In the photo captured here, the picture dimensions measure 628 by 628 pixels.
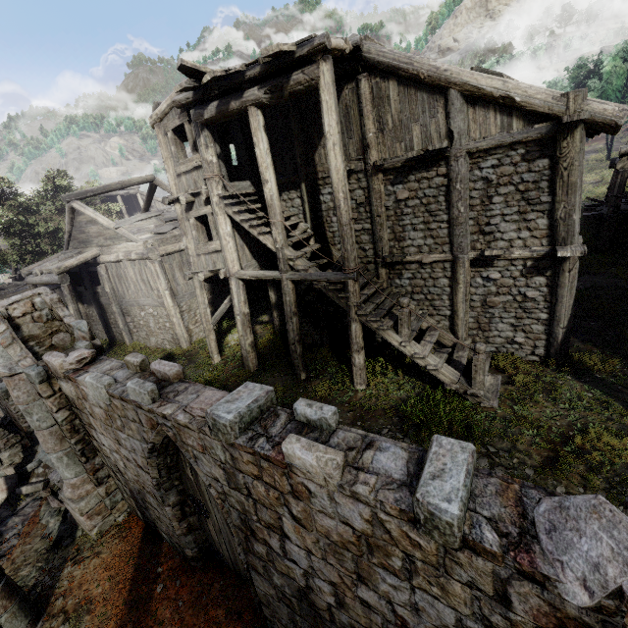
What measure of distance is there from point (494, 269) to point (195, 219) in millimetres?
10118

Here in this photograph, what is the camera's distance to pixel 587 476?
240 inches

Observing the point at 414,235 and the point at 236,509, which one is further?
the point at 414,235

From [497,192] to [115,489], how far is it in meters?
12.3

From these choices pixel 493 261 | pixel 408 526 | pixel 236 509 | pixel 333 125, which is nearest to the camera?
pixel 408 526

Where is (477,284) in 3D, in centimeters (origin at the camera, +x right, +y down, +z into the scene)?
(487, -89, 937)

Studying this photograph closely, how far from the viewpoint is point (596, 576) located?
1.94m

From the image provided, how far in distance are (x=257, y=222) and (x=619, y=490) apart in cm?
1049

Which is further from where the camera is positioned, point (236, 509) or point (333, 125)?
point (333, 125)

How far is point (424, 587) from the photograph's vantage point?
2.86 meters

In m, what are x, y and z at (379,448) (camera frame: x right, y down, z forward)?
(0.68, 1.40, 3.26)

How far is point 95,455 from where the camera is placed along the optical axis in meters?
7.31

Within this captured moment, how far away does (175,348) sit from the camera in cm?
1623

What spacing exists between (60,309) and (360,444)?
755cm

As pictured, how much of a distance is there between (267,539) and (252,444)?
1.57 metres

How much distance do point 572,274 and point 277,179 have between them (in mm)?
9530

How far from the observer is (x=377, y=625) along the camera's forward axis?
3510 millimetres

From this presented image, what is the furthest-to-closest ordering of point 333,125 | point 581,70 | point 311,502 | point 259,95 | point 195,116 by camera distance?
1. point 581,70
2. point 195,116
3. point 259,95
4. point 333,125
5. point 311,502

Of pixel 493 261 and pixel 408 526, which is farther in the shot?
pixel 493 261

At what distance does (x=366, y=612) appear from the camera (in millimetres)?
3531

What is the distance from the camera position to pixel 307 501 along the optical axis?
335cm

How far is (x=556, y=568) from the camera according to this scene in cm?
209

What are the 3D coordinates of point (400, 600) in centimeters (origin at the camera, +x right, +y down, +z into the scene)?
(86, 284, 312)
